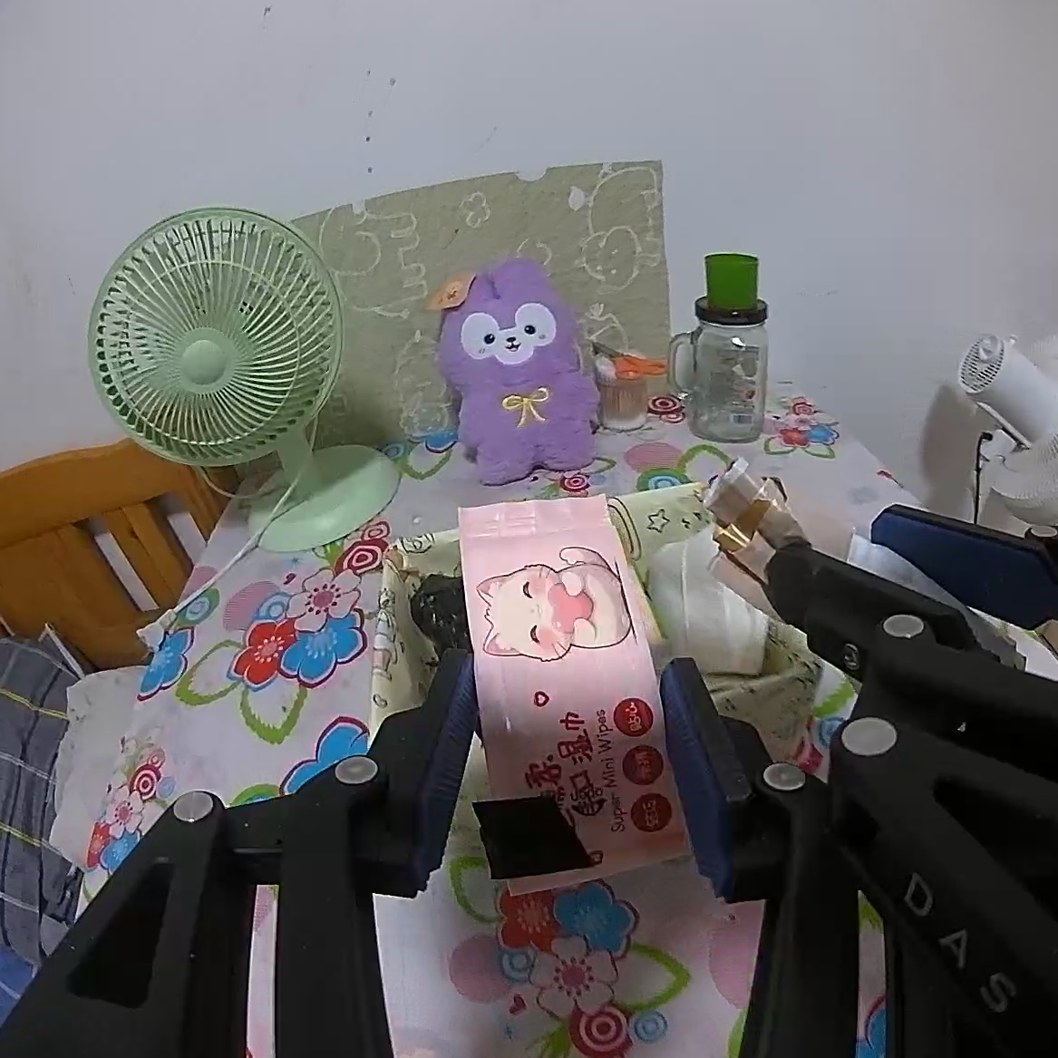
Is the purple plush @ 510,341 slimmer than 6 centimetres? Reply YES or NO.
NO
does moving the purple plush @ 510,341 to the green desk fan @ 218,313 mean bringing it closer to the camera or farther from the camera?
closer
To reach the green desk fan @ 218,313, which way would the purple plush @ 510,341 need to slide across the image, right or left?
left
